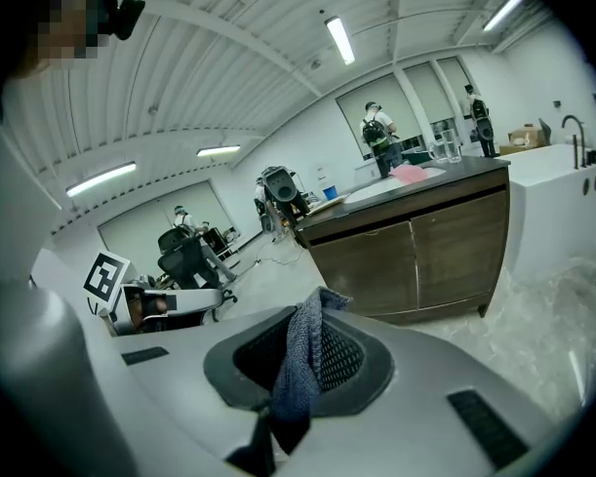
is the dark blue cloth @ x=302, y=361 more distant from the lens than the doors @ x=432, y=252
no
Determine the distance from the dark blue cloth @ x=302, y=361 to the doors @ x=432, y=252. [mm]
572 millimeters
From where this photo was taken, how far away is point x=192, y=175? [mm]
3741 millimeters
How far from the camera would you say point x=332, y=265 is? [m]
0.602 meters
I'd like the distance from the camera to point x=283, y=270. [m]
2.050 meters
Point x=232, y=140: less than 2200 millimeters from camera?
no
